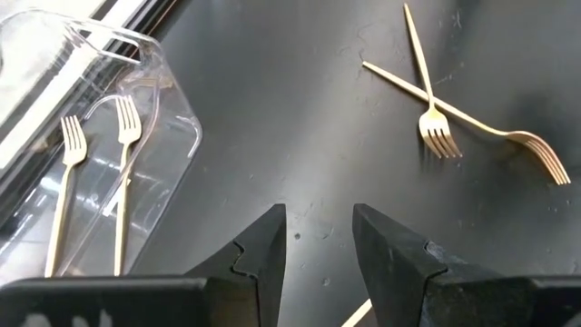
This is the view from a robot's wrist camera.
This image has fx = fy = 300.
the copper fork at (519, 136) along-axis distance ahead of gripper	16 cm.
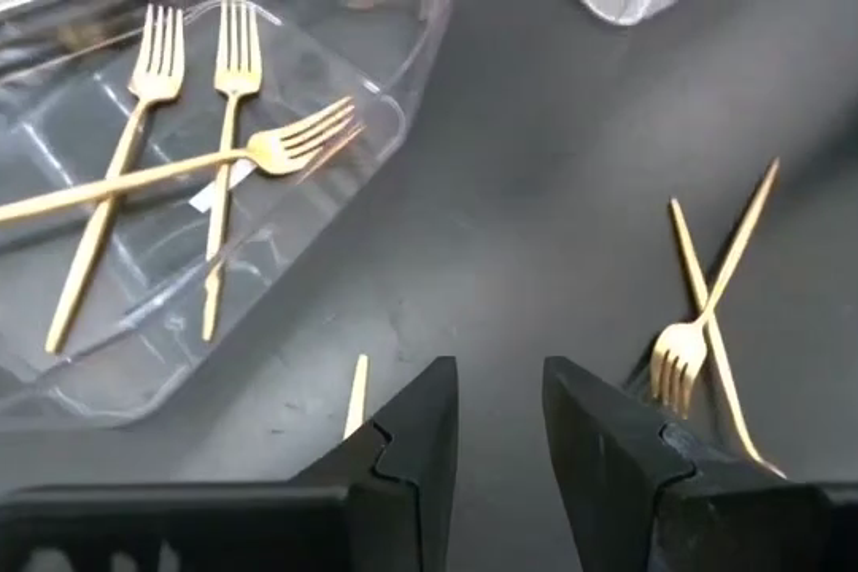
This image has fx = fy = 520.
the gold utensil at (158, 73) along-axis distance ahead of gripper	20 cm.
